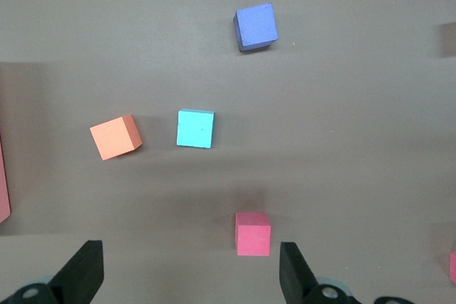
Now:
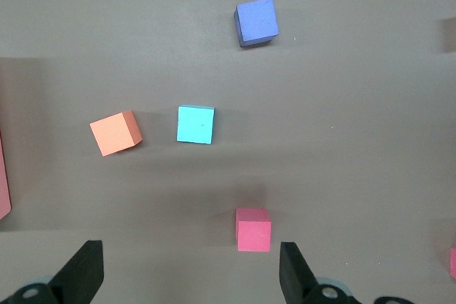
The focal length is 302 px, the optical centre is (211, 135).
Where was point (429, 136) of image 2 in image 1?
[427, 140]
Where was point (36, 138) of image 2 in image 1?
[36, 142]
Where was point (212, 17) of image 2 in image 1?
[212, 22]
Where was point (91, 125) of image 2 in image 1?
[92, 129]
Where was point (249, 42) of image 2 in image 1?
[248, 47]
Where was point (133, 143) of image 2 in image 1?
[132, 148]
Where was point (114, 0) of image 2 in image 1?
[114, 5]
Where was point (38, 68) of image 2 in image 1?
[38, 72]
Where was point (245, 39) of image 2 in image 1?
[244, 44]
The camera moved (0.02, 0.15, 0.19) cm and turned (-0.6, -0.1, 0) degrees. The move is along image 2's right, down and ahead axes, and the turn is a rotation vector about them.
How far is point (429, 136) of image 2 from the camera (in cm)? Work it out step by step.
Same point in image 1: (427, 140)
Lens distortion: small
Corrected for the turn = (427, 140) rotated by (0.6, 0.1, 0) degrees = (428, 137)
Parallax in x = 428 - 429 = -1 px, too small to triangulate
Depth by eye ≈ 56.9 cm
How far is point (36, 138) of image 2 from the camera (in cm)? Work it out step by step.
Same point in image 1: (36, 142)
Lens distortion: small
Corrected for the turn = (36, 142) rotated by (0.6, 0.1, 0) degrees = (37, 139)
Parallax in x = 37 - 36 = 1 px, too small to triangulate
Depth by eye ≈ 57.1 cm
